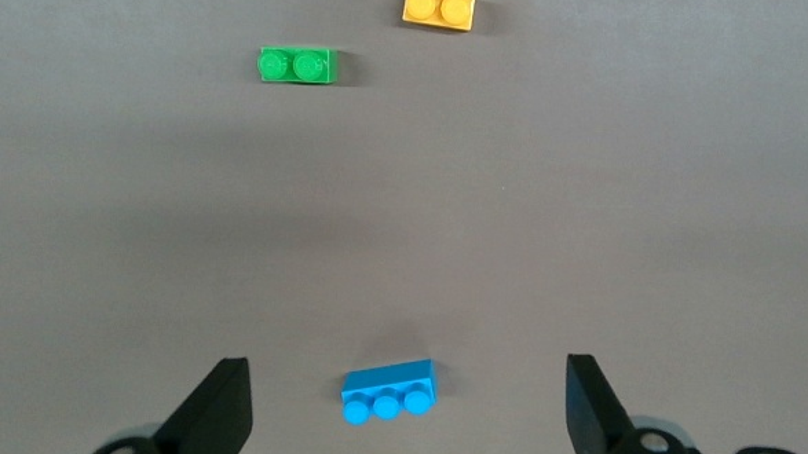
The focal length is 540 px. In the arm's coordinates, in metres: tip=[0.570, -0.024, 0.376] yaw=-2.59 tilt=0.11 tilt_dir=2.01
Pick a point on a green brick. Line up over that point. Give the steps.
Green brick: pixel (280, 62)
Going straight down, the gripper lands at: (439, 151)
Offset right in the image ~ -0.140 m
Offset up in the image ~ 0.091 m
Image right, in the arm's axes = (cos(yaw), sin(yaw)) = (cos(-2.59), sin(-2.59)) = (-0.852, -0.524)
Image up, in the arm's axes = (-sin(yaw), cos(yaw)) = (0.524, -0.852)
Move = offset right * image right + offset up * image up = -0.140 * (-0.852, -0.524) + 0.091 * (0.524, -0.852) = (0.167, -0.004) m
Goal = tip + move = (0.570, -0.024) + (0.167, -0.004) = (0.737, -0.028) m
Length of the move = sqrt(0.167**2 + (-0.004)**2) = 0.167 m
Already lined up (within 0.02 m)? 0.167 >= 0.02, so no
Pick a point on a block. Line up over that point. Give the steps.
Block: pixel (380, 391)
Going straight down, the gripper lands at: (439, 151)
Offset right in the image ~ -0.066 m
Offset up in the image ~ -0.246 m
Image right, in the arm's axes = (cos(yaw), sin(yaw)) = (cos(-2.59), sin(-2.59)) = (-0.852, -0.524)
Image up, in the arm's axes = (-sin(yaw), cos(yaw)) = (0.524, -0.852)
Move = offset right * image right + offset up * image up = -0.066 * (-0.852, -0.524) + (-0.246) * (0.524, -0.852) = (-0.073, 0.244) m
Goal = tip + move = (0.570, -0.024) + (-0.073, 0.244) = (0.497, 0.220) m
Length of the move = sqrt((-0.073)**2 + 0.244**2) = 0.255 m
Already lined up (within 0.02 m)? 0.255 >= 0.02, so no
